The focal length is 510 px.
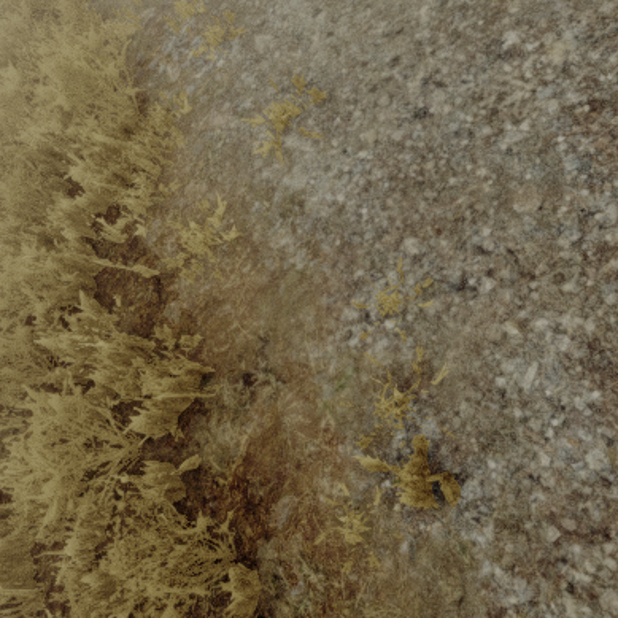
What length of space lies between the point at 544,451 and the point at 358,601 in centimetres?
98

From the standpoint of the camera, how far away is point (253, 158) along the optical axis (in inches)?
126

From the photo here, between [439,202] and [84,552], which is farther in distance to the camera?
[84,552]

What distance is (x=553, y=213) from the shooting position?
6.99 ft

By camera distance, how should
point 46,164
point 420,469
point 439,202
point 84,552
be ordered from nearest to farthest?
point 420,469, point 439,202, point 84,552, point 46,164

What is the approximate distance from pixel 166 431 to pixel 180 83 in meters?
2.57

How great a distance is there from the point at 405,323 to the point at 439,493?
2.44ft

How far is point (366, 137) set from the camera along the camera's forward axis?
2781mm

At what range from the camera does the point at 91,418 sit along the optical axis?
9.98ft

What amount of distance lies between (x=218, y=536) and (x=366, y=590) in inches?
32.0

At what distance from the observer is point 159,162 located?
3.70m

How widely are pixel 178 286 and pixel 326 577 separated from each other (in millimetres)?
1848

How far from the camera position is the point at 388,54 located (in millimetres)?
2857

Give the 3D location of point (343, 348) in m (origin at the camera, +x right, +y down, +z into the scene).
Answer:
(0.18, 0.19, 2.51)

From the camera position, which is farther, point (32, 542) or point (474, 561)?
point (32, 542)

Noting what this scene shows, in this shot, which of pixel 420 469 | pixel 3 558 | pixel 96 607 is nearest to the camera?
pixel 420 469

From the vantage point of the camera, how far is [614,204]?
2.01m

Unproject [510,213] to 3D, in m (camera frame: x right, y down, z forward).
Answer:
(0.93, -0.44, 2.23)

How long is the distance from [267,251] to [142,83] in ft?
7.24

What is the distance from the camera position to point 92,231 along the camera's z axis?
387 centimetres

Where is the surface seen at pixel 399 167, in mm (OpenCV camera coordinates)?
(485, -754, 2613)

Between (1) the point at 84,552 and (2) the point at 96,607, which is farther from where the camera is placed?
(1) the point at 84,552

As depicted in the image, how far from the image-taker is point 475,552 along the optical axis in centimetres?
198
